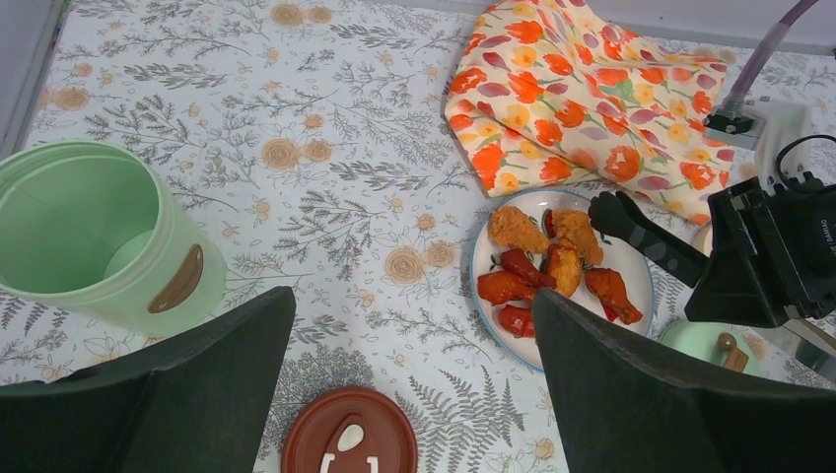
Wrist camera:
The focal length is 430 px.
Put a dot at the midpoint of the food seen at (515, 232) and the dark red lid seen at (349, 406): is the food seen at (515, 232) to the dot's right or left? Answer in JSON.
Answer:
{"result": "right"}
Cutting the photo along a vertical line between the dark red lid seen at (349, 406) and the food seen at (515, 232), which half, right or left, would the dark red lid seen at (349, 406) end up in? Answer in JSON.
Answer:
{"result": "left"}
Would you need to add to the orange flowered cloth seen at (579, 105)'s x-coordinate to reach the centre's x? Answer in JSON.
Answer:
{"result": "no"}
